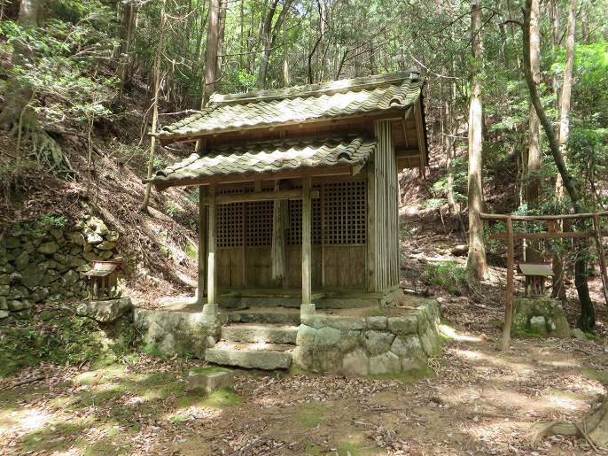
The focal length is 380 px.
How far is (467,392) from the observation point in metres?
5.69

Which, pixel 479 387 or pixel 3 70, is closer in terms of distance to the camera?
pixel 479 387

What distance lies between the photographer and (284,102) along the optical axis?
9.20 metres

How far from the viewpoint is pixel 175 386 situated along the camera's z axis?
6.00 m

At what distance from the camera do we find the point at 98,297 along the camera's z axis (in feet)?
24.9

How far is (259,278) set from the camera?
8.53 metres

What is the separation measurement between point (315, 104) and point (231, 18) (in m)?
23.9

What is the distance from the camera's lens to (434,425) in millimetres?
4615

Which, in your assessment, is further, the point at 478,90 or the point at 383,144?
the point at 478,90

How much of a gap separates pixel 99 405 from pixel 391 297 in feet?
20.5

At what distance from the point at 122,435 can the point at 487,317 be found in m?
9.86

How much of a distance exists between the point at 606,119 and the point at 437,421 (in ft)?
56.1

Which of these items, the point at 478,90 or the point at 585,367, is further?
the point at 478,90

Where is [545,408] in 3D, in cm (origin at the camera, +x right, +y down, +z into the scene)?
(320, 240, 503)

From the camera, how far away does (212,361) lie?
6760 millimetres

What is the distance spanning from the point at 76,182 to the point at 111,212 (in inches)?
47.0

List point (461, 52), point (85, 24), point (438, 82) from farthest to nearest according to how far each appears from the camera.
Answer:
point (438, 82)
point (461, 52)
point (85, 24)

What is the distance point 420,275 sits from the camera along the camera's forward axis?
48.2 feet

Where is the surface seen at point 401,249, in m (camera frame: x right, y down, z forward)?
(5.14, 1.12, 19.90)

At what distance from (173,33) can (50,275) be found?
11.2 m

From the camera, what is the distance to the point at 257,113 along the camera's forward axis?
8.69m

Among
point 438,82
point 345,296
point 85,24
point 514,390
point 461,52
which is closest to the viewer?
point 514,390

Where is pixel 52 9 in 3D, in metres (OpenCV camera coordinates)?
(-8.74, -7.61, 13.21)
